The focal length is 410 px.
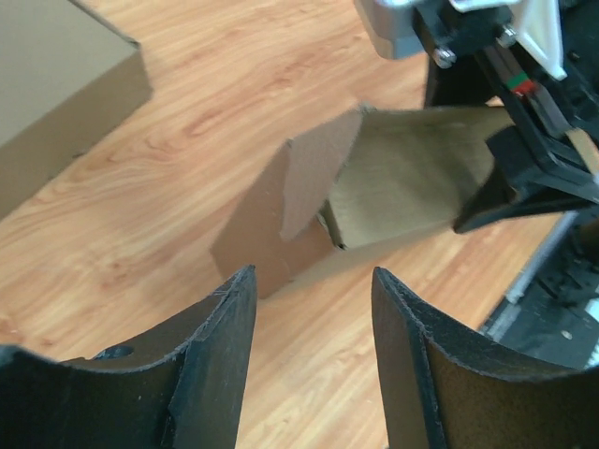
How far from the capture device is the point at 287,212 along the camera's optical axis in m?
0.20

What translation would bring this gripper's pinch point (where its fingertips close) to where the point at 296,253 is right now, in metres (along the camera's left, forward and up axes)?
(0.007, 0.071, 0.003)

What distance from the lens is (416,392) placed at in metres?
0.08

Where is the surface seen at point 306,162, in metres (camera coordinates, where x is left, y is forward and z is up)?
(-0.003, 0.183, 0.028)

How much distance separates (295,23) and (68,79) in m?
0.31

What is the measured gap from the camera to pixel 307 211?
7.20 inches

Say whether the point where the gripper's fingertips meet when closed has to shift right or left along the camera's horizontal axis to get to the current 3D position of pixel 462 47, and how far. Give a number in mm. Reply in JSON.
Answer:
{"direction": "right", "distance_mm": 42}

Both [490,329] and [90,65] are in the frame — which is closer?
[90,65]

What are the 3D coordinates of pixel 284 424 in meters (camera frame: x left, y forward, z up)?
(0.012, 0.341, -0.170)

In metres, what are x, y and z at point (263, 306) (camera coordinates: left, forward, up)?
(0.033, 0.378, -0.076)

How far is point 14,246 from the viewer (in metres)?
0.35

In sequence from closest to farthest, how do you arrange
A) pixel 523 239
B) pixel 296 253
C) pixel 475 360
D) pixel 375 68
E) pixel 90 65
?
pixel 475 360 → pixel 296 253 → pixel 90 65 → pixel 523 239 → pixel 375 68

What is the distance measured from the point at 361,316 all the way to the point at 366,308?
0.01 meters

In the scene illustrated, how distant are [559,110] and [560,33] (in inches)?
1.17

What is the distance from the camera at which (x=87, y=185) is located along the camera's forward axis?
0.39 metres

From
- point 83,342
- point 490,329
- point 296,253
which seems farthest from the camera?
point 490,329

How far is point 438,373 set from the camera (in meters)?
0.07

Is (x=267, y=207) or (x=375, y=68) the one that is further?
(x=375, y=68)

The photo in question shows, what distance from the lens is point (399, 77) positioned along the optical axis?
551 mm

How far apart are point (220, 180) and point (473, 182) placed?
0.26 m

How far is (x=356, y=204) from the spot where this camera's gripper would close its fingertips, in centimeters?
6.0

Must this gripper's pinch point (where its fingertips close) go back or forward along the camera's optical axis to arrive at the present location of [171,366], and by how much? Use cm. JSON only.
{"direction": "back", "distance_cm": 8.5}

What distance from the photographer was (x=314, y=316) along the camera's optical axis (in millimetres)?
385

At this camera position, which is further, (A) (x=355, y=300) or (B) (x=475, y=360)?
(A) (x=355, y=300)

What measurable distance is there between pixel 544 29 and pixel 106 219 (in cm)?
36.2

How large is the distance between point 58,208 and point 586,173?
15.52 inches

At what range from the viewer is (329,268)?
0.24 metres
